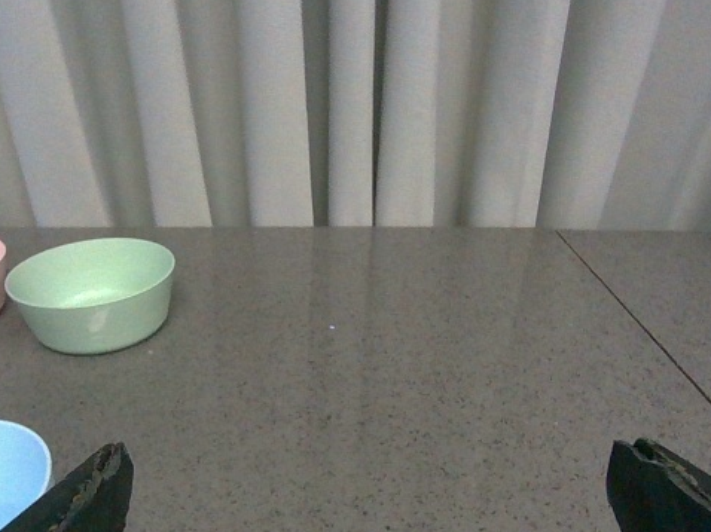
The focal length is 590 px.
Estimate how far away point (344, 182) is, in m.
0.615
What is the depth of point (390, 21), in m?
0.531
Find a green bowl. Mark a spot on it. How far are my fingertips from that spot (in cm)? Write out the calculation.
Where the fingertips would meet: pixel (352, 455), depth ≈ 10.0 cm
Green bowl: pixel (101, 308), depth ≈ 38.6 cm
Forward = object depth − fingertip depth = 38.6 − 10.0 = 28.6 cm
Right of the fingertips ≈ -14.1 cm
Down from the fingertips ≈ -3.2 cm
Distance = √(forward² + right² + down²) = √(28.6² + (-14.1)² + (-3.2)²) = 32.0 cm
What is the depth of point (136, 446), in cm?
33.4
